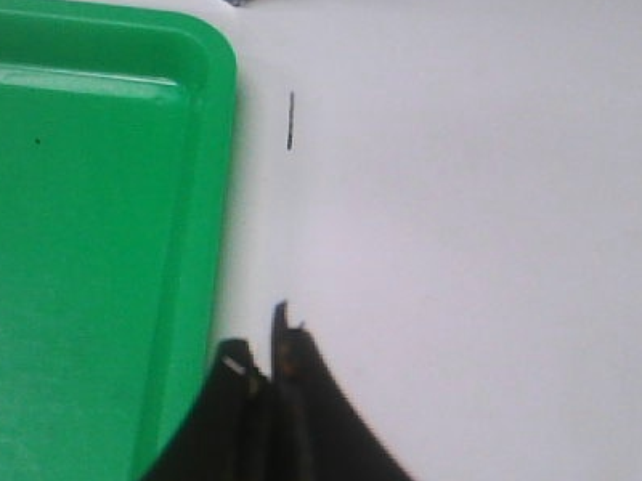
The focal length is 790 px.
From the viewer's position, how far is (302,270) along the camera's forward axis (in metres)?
0.363

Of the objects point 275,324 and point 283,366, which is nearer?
point 283,366

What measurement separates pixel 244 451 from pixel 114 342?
0.261 meters

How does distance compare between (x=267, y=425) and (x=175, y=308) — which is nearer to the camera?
(x=267, y=425)

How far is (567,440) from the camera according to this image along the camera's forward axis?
344 mm

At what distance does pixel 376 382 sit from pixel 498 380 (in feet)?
0.173

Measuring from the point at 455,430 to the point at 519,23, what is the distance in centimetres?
24.6

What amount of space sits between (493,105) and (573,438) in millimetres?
176

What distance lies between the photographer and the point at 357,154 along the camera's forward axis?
0.400 m

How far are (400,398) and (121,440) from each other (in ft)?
0.380

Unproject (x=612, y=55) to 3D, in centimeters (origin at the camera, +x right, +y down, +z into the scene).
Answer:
(16.4, -10.5, 45.9)

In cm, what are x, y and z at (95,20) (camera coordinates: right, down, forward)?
(-11.2, -10.9, 37.9)

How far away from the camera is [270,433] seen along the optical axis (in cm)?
9.4

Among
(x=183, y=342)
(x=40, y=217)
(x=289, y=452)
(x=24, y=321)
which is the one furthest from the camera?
(x=40, y=217)

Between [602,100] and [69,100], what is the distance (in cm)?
28.4

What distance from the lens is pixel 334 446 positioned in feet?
0.274

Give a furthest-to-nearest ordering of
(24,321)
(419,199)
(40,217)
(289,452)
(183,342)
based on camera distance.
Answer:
1. (419,199)
2. (40,217)
3. (24,321)
4. (183,342)
5. (289,452)

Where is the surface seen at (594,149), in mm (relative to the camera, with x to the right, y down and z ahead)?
(141, -48, 423)

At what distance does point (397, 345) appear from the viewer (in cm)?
35.3

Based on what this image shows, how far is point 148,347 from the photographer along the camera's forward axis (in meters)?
0.333

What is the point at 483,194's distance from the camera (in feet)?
1.309

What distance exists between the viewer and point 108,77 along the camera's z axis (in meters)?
0.398

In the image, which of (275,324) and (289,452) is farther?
(275,324)
